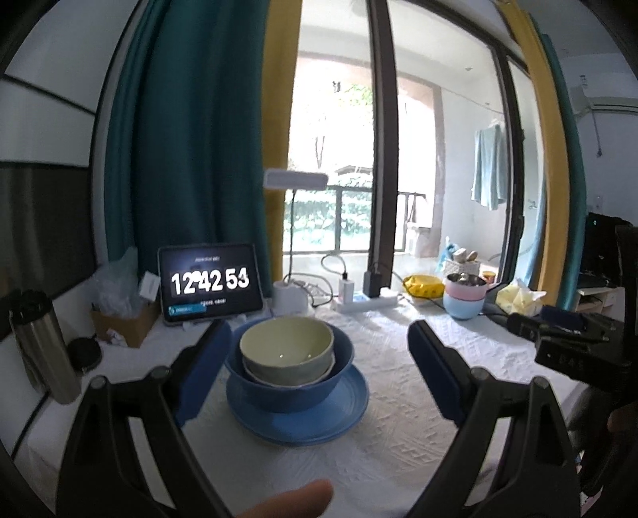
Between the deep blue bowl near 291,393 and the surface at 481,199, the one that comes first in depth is the deep blue bowl near 291,393.
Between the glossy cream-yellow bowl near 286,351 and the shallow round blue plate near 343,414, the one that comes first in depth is the shallow round blue plate.
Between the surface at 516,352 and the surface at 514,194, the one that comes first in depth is the surface at 516,352.
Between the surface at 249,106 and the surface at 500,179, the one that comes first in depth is the surface at 249,106.
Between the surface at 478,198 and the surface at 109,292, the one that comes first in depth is the surface at 109,292.
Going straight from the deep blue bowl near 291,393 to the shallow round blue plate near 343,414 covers 0.10m.
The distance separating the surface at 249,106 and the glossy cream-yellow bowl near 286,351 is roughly 0.51m.
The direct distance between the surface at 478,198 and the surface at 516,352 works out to 1.88m.
